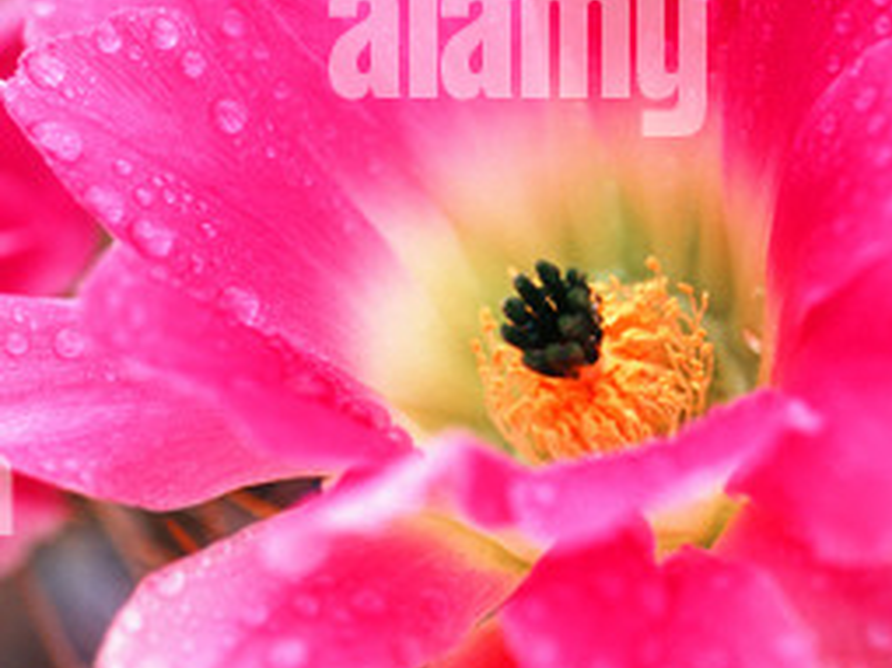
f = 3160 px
Input: Would you say the pink petal at (285,631) is behind the dark green stigma at (554,323), depth-wise, from the camera's view?
Output: no
Input: Checking: how far is the flower center at (592,361) from my camera right now? Report lengths in inches. Roughly is fine. Don't use digits.
Output: ten inches
Input: What depth does the camera see point (620,666) at? Report lengths in inches. Roughly is fine. Don't use digits.
Output: eight inches
Input: Please compute the straight-line distance between the pink petal at (285,631) and point (508,194). Report lengths in inches. Roughly is fine. Don't use digits.
Output: two inches
Input: Tell me how far into the scene point (508,194) sits, measured from the camera. Report lengths in inches. Roughly is fine. Don't use digits.
Output: ten inches
Input: Work out how far point (281,659) is from the camera's viewpoint. Report lengths in inches. Roughly is fine. Don't use digits.
Output: eight inches
Input: camera to point (788,12) distance pls
Report lengths in inches. Roughly is fine. Don't use digits.
Output: nine inches
